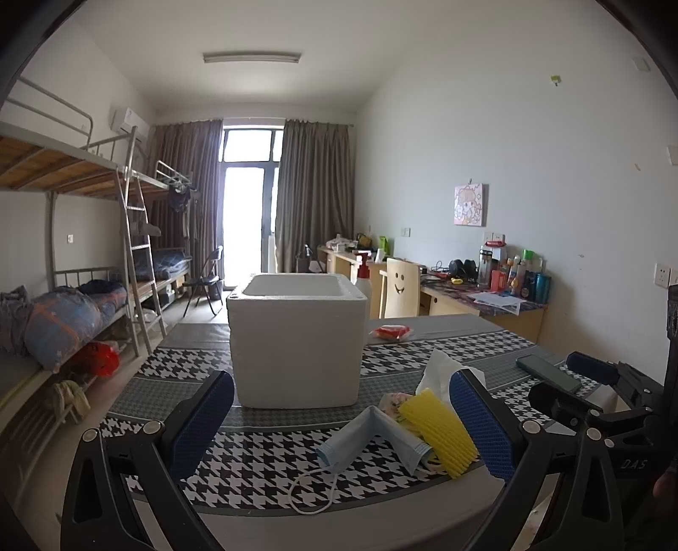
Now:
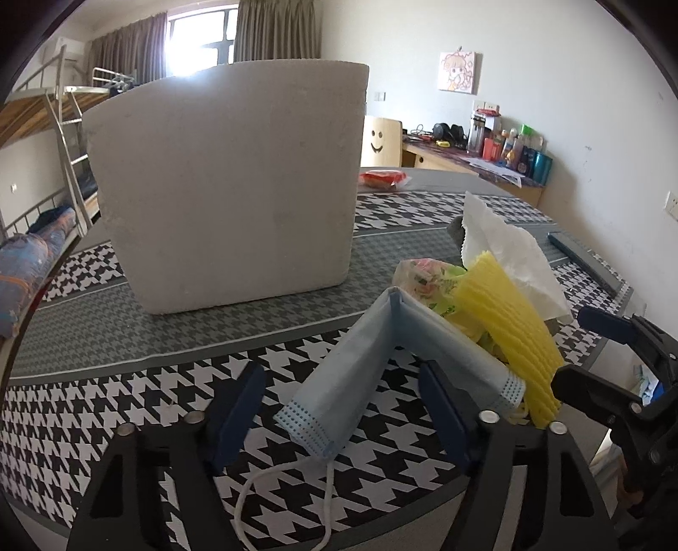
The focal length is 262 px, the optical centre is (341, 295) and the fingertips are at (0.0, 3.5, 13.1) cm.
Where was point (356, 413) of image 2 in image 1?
[351, 458]
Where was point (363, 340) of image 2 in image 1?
[355, 425]
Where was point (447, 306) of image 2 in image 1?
[402, 416]
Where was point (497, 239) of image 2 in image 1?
[445, 378]
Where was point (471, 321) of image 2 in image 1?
[410, 422]
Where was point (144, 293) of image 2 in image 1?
[244, 395]
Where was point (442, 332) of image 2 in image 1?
[393, 427]
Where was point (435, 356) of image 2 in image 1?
[389, 436]
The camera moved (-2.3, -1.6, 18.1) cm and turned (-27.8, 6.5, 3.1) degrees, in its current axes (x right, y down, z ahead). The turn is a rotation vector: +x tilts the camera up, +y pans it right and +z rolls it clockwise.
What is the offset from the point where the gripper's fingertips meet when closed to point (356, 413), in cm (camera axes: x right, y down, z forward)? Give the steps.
In image 1: (351, 458)
Lens distortion: too large to triangulate
Estimated depth: about 11.6 cm
Right of the camera: about 0.7 cm
Down from the camera: about 5.7 cm
Offset = (right, down, depth) - fingertips = (0.7, 5.7, 11.6) - (0.0, 3.5, 13.1) = (0.7, 2.2, -1.5) cm
Between the fingers? maybe
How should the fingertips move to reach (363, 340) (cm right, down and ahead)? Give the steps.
In image 1: (355, 425)
Lens distortion: too large to triangulate
Estimated depth: about 11.4 cm
Right of the camera = (x - centre x) * depth / focal length = (363 - 341) * 11.4 / 262 = 1.0 cm
Down from the camera = (y - centre y) * depth / focal length = (340 - 295) * 11.4 / 262 = 2.0 cm
Offset = (right, down, depth) - fingertips = (1.0, 2.0, 11.4) - (0.0, 3.5, 13.1) = (1.0, -1.5, -1.7) cm
Between the fingers? no
